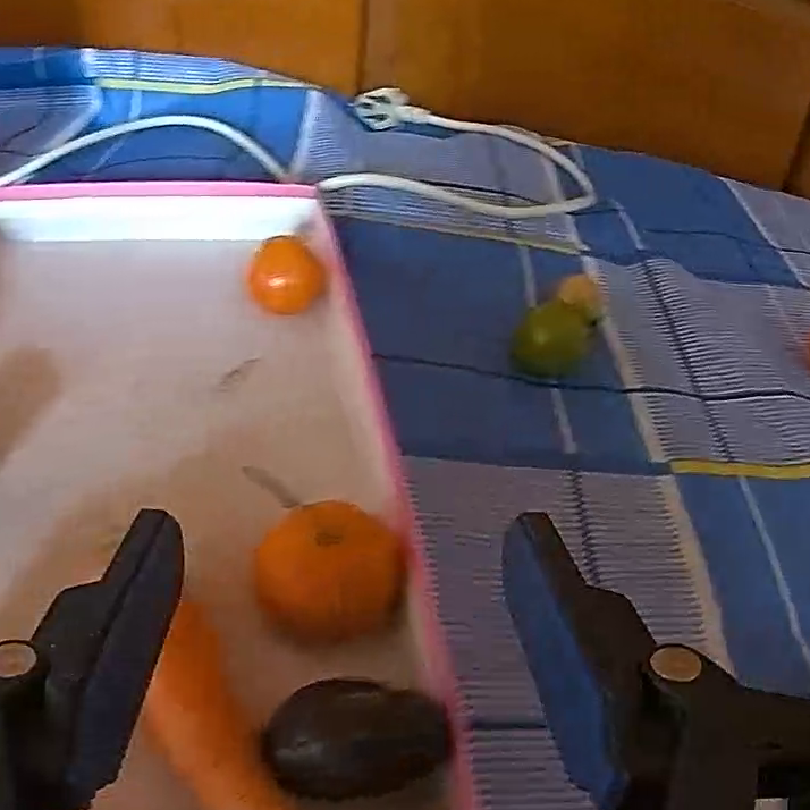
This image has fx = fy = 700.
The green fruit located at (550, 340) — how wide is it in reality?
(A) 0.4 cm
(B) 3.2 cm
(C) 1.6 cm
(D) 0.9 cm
B

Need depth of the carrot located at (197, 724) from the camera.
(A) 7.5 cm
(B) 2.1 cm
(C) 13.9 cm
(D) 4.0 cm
C

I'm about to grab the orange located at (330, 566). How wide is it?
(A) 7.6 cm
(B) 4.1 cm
B

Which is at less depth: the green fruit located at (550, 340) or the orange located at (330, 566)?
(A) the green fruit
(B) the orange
B

